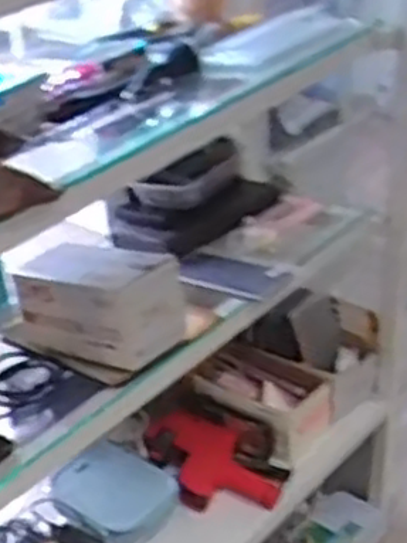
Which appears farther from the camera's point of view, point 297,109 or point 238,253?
point 297,109

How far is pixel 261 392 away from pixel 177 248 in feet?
0.776

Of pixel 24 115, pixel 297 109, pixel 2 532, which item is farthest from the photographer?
pixel 297 109

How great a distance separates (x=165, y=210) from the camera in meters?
1.260

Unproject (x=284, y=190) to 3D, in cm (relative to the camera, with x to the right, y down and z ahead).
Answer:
(11.4, -11.4, 131.3)

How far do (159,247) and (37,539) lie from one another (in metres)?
0.417

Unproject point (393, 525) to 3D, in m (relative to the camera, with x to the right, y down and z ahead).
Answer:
(0.319, 0.427, 1.514)

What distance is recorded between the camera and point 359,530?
1450 millimetres

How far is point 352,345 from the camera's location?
1.329m

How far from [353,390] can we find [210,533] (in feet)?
1.022

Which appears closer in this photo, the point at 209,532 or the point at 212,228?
the point at 209,532

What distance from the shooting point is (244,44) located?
1.100 metres

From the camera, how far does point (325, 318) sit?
133.7cm

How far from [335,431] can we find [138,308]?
511mm

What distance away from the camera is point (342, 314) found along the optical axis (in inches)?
53.16

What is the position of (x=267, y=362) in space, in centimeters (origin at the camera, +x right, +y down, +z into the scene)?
(9.2, 13.2, 131.3)

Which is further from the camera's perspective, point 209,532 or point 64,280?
point 209,532

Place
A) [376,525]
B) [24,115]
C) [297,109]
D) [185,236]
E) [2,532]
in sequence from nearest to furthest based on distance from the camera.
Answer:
[24,115], [2,532], [185,236], [376,525], [297,109]

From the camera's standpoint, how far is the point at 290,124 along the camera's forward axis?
211.4 centimetres

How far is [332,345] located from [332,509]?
331 millimetres

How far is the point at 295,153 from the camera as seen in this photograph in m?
2.253

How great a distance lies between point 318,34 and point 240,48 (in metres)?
0.117

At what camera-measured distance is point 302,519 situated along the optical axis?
1.482 m
